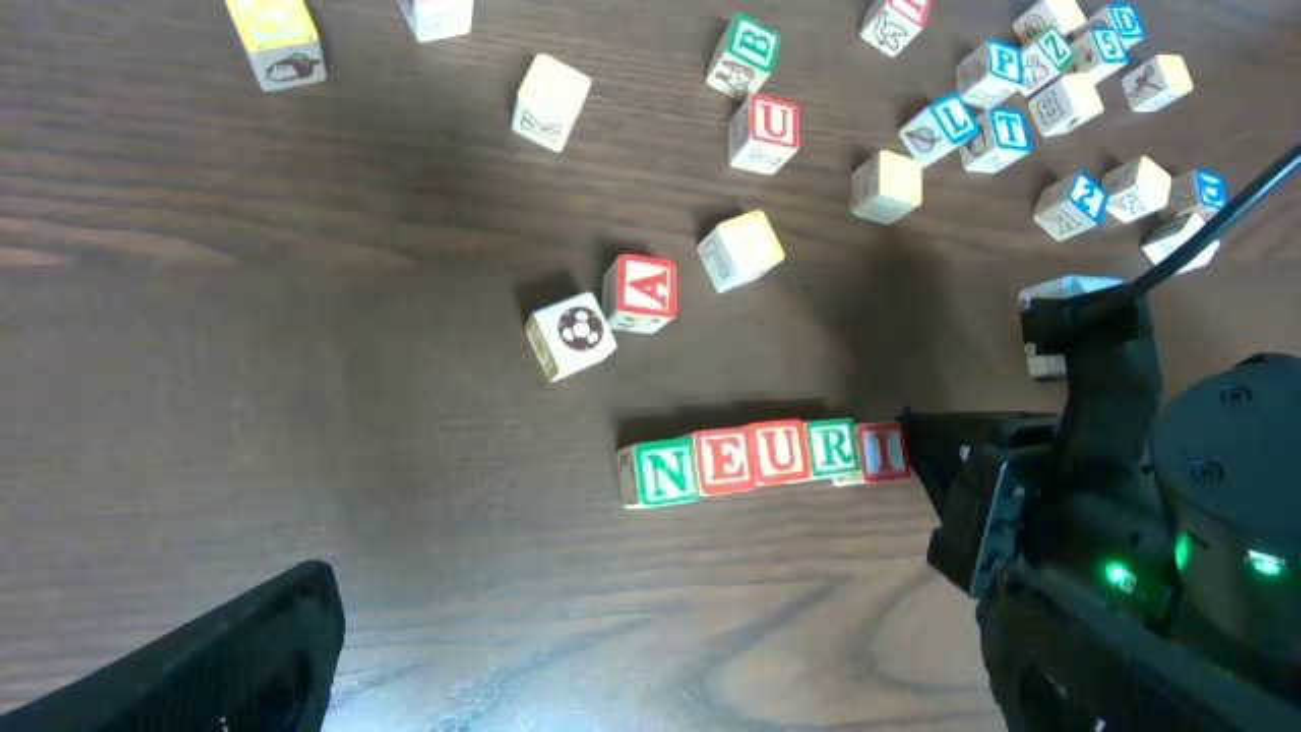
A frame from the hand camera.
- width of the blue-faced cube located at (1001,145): 3.7cm
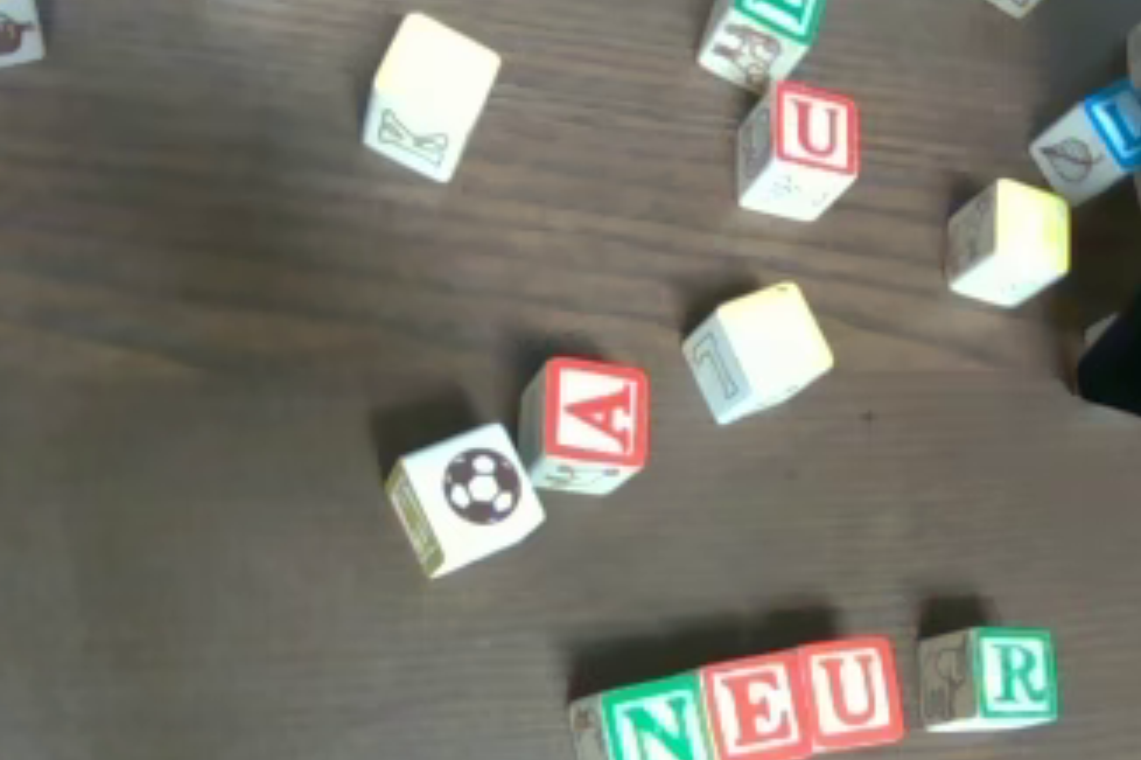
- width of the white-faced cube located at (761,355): 4.0cm
